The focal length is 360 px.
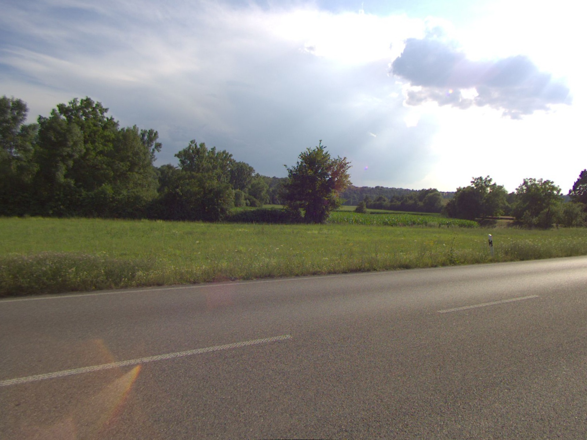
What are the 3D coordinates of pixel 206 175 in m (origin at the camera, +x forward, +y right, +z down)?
(38.76, -9.32, -4.58)

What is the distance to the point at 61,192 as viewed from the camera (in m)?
34.9

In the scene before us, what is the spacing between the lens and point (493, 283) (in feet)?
28.0

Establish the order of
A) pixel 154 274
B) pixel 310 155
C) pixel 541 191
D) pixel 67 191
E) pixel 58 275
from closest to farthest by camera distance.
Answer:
pixel 58 275 < pixel 154 274 < pixel 67 191 < pixel 310 155 < pixel 541 191

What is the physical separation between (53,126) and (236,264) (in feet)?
116

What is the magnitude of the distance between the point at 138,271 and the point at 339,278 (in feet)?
14.8

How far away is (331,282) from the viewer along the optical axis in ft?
26.6

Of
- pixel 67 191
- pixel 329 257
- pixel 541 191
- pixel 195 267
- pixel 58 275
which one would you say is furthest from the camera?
pixel 541 191

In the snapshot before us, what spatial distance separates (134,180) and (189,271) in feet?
130

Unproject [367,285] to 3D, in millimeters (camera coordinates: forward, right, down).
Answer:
(8000, 1651, 1407)

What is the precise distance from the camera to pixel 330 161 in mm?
42109

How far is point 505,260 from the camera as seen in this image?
44.1 feet

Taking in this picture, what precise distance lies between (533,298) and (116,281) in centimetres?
837

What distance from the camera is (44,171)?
37685 mm

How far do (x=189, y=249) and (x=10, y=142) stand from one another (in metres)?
39.6

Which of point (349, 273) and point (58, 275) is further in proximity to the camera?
point (349, 273)

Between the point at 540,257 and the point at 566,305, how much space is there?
9.60 m

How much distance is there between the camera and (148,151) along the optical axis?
42.3 metres

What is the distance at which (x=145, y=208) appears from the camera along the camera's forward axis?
36789mm

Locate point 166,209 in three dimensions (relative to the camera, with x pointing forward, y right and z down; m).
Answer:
(37.01, -12.95, -1.04)

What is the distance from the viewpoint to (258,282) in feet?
26.8

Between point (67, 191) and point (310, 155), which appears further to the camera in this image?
point (310, 155)

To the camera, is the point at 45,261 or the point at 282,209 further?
the point at 282,209
